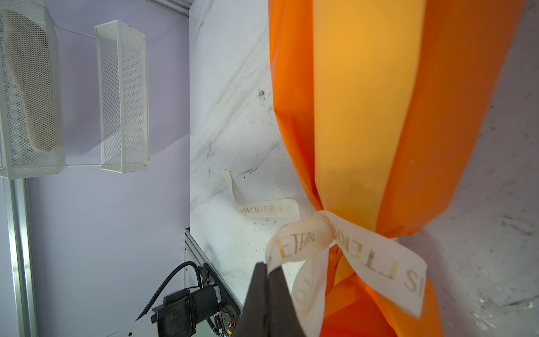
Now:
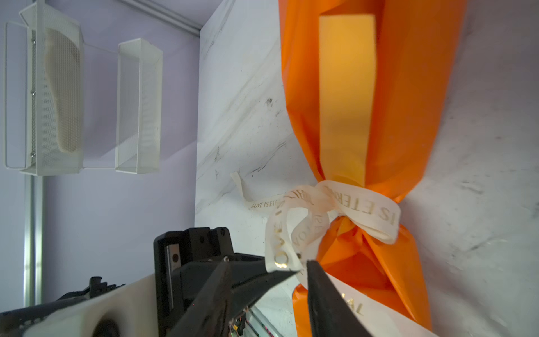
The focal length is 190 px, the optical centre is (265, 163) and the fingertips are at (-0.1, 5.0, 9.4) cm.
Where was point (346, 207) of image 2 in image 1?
[353, 258]
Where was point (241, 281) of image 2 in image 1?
out of view
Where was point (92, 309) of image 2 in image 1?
out of view
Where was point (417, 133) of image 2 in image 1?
[447, 154]
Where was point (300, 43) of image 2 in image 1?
[290, 27]
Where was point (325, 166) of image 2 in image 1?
[322, 191]
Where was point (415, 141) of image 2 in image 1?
[443, 165]
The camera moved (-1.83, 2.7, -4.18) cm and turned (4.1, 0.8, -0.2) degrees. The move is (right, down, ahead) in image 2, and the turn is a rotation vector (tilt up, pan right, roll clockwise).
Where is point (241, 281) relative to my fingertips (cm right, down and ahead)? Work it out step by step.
Match in image 1: out of view, so can't triangulate
Depth ≈ 12.6 cm
Right of the camera ≈ -1.7 cm
Down from the camera ≈ 7.4 cm
From the fingertips = (right, down, depth) - fingertips = (-1.7, 7.4, 12.6) - (-0.1, 5.0, 9.4) = (-1.6, 2.4, 3.2) cm
Between the fingers? no
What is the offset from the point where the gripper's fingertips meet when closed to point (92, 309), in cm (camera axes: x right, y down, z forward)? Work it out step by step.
Match in image 1: out of view, so can't triangulate
Depth ≈ 8.3 cm
Right of the camera ≈ -7.6 cm
Down from the camera ≈ 6.0 cm
From the fingertips = (right, down, depth) - fingertips = (-7.6, 6.0, 8.3) - (-0.1, 5.0, 9.4) = (-7.5, 1.0, -1.1) cm
Between the fingers? no
